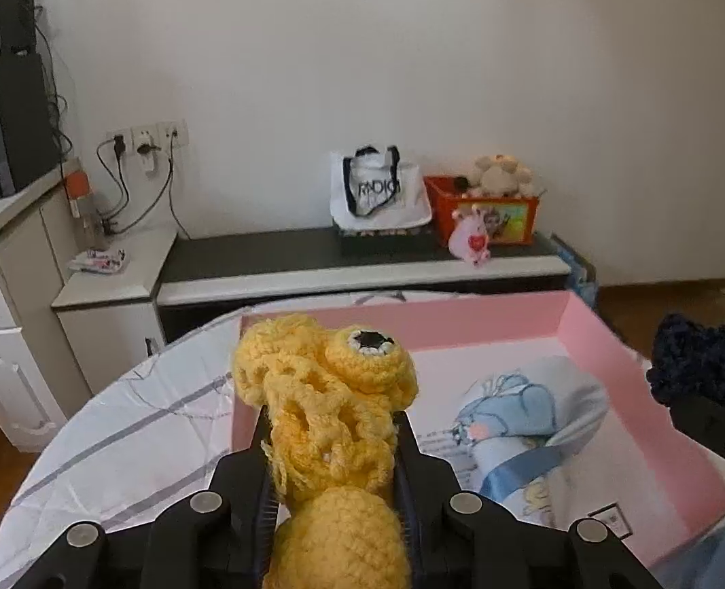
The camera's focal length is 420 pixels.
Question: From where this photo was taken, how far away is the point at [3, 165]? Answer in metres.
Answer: 0.972

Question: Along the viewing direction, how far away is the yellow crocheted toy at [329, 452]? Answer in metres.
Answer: 0.090

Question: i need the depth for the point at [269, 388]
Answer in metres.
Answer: 0.103

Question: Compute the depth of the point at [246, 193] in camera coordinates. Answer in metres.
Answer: 1.606

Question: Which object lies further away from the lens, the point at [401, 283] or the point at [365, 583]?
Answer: point at [401, 283]

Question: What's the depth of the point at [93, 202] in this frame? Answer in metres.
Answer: 1.459

